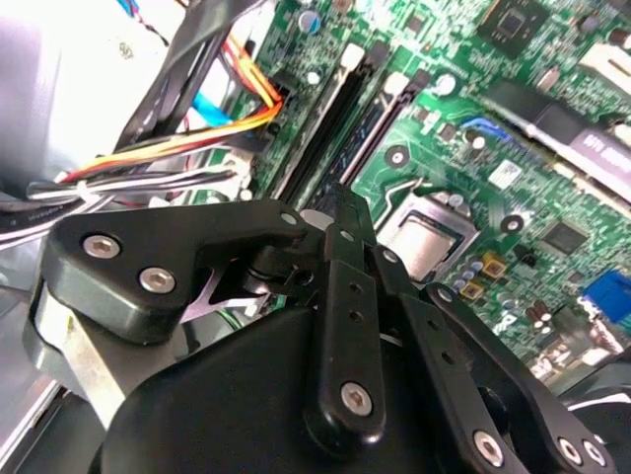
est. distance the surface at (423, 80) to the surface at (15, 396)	19.6 centimetres
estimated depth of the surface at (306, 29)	15.7 centimetres
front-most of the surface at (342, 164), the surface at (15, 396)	the surface at (15, 396)
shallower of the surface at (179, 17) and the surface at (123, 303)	the surface at (123, 303)
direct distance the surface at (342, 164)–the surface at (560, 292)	15.5 centimetres
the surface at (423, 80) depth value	15.6 centimetres
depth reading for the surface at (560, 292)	23.0 centimetres
